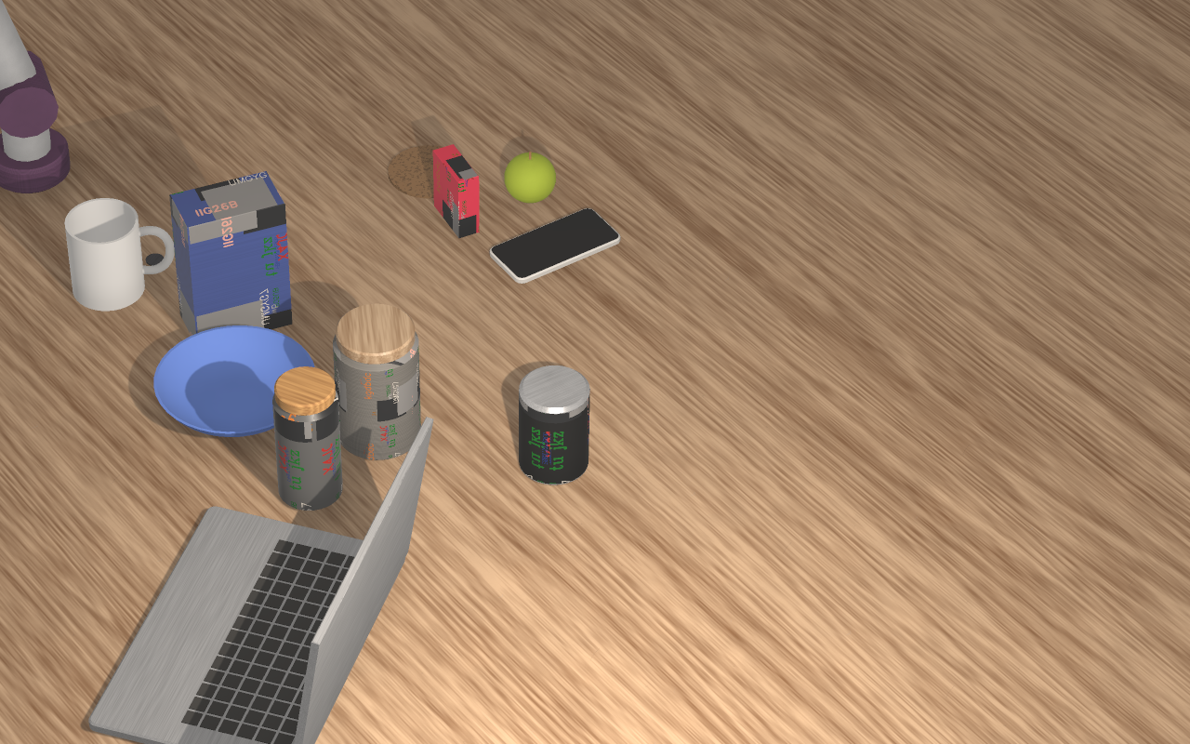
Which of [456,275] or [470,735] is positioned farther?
[456,275]

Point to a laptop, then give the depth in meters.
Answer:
(259,626), 3.247 meters

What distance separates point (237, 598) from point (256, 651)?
7.8 centimetres

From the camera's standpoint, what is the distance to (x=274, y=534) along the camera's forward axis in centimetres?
334.6

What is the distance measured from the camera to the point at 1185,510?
11.194 feet

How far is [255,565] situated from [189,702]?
0.194 metres

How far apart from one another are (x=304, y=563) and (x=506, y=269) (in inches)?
20.26

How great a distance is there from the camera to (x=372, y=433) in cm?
341.5

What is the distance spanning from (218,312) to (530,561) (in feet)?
1.581

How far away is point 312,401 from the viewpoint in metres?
3.292

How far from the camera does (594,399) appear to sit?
3.525 metres

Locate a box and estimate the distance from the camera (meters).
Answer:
(231,255), 3.509 meters

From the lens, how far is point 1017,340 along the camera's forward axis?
11.839 feet

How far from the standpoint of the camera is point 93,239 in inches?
143.55

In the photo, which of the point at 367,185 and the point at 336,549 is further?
the point at 367,185

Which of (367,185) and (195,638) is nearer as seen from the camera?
(195,638)

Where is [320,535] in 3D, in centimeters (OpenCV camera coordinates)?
(-28.3, 16.8, 334.6)

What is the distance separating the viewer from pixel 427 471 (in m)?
3.437

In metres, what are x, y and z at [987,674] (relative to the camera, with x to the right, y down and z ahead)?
(0.390, 0.301, 3.232)
